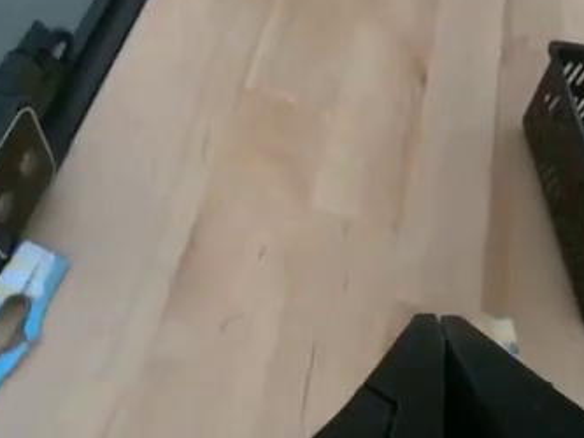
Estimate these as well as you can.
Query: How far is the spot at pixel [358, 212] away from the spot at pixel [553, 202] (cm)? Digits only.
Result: 11.1
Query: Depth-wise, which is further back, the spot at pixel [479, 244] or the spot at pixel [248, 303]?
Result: spot at pixel [479, 244]
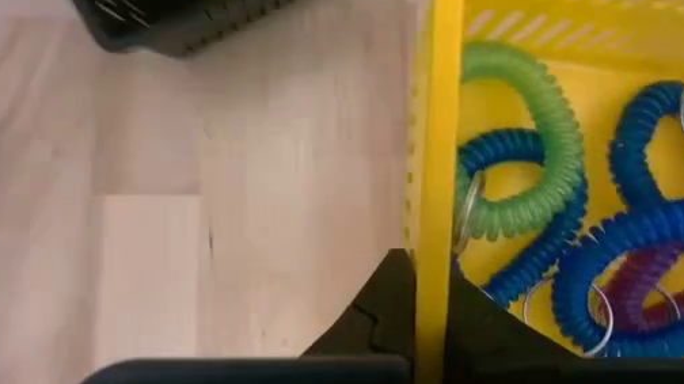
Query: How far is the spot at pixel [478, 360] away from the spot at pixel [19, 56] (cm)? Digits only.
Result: 22.6
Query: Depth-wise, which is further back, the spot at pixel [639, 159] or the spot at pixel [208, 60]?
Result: spot at pixel [208, 60]
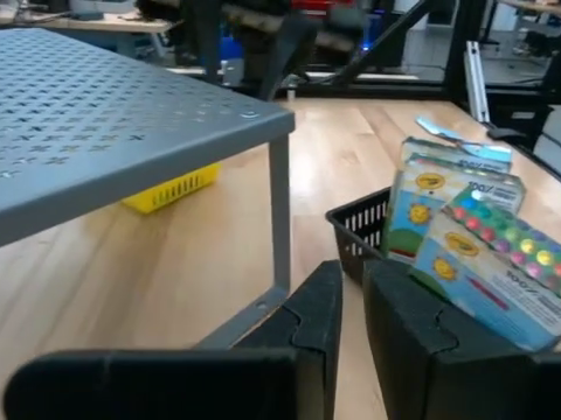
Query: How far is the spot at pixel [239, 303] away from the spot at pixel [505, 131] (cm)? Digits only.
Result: 50.8
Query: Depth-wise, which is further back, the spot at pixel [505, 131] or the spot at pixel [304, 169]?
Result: spot at pixel [505, 131]
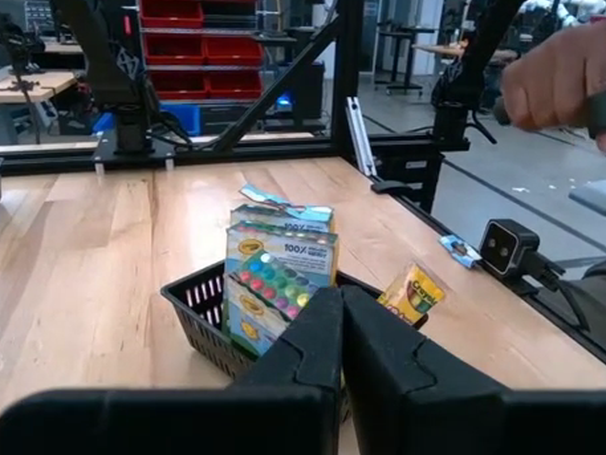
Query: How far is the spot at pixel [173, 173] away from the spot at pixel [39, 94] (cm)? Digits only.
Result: 142.2
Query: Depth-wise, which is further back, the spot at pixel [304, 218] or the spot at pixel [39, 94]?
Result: spot at pixel [39, 94]
